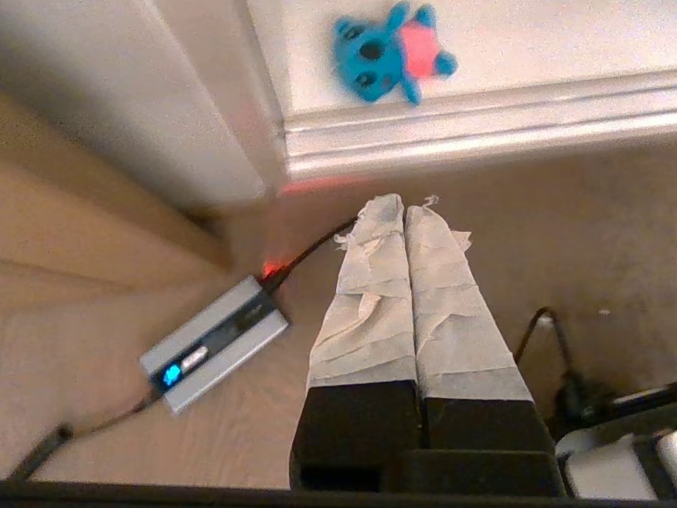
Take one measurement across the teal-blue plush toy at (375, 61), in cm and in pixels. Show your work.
True size: about 16.1 cm
Edge pixels: (337, 71), (439, 45)
Size in the image = sqrt((439 - 337)^2 + (71 - 45)^2) = 105 px
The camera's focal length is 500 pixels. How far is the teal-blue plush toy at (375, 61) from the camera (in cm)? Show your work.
Depth = focal length * true size / size in the image = 500 * 16.1 / 105 = 76.7 cm
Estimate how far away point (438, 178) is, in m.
0.870
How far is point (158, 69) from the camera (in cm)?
42.7
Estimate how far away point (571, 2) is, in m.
0.846
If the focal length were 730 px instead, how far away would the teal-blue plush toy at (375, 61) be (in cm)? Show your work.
Depth = focal length * true size / size in the image = 730 * 16.1 / 105 = 111.9 cm
